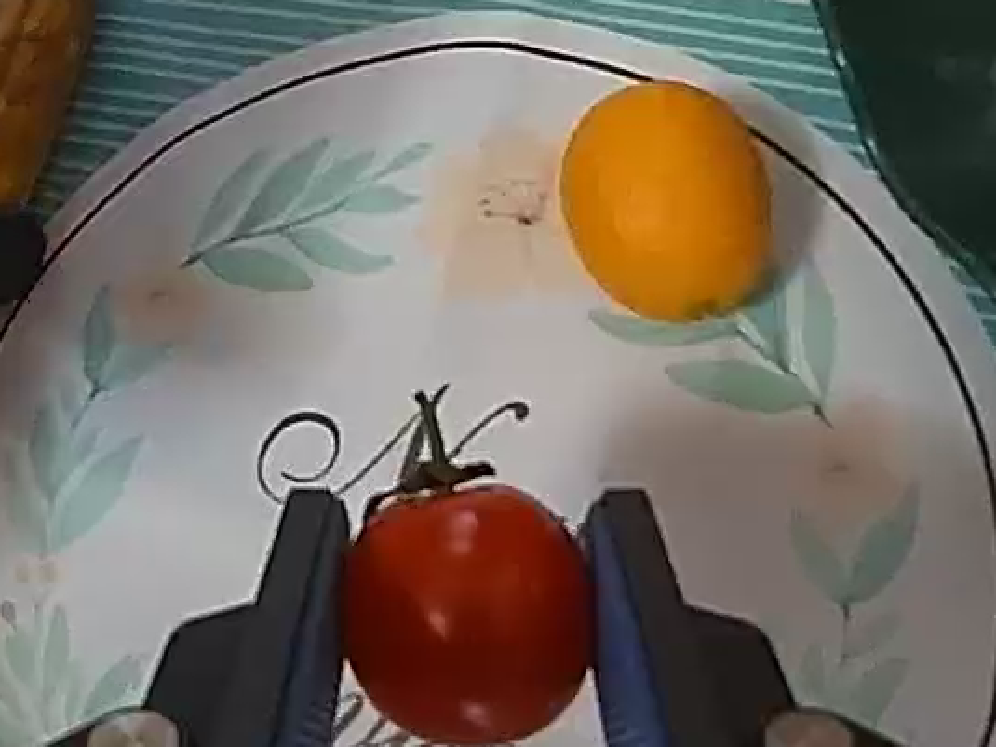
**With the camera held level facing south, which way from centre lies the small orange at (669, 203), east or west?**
west

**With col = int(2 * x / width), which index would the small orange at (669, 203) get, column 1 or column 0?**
column 1

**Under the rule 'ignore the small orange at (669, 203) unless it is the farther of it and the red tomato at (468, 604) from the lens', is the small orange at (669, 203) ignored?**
no

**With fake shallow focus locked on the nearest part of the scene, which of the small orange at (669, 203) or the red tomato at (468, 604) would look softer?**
the small orange

